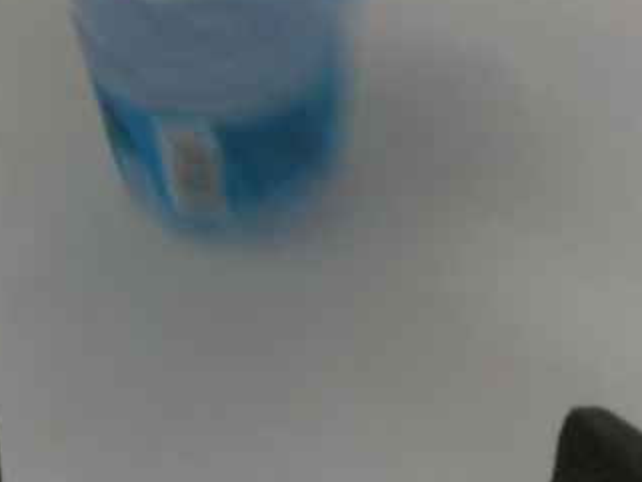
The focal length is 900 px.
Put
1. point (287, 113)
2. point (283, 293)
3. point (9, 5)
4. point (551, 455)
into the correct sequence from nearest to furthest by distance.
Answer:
point (287, 113) < point (551, 455) < point (283, 293) < point (9, 5)

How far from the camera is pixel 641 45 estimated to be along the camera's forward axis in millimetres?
305

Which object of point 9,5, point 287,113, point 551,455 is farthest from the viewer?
point 9,5

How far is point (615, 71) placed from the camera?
298 mm

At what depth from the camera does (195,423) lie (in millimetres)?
227

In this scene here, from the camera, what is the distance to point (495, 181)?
273mm

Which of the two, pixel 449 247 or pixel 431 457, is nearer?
pixel 431 457

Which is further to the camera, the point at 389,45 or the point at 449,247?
the point at 389,45

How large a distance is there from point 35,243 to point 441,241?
0.116 meters

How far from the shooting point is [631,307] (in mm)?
251

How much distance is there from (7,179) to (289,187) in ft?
0.308

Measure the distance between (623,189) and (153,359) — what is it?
0.469 feet

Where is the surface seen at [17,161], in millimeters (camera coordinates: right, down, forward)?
(-94, -25, 270)

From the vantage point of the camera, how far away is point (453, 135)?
282mm

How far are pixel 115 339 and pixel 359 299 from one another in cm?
6.7

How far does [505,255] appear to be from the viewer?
25.8cm

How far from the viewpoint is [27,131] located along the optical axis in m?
0.277

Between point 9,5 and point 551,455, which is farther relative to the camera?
point 9,5

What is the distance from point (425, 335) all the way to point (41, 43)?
16.3 cm

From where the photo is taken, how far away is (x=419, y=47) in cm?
30.3

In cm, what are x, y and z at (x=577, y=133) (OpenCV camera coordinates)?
(7.6, -3.3, 28.4)

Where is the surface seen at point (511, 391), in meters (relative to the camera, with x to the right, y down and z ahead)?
(0.047, 0.038, 0.236)

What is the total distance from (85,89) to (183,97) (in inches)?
4.32
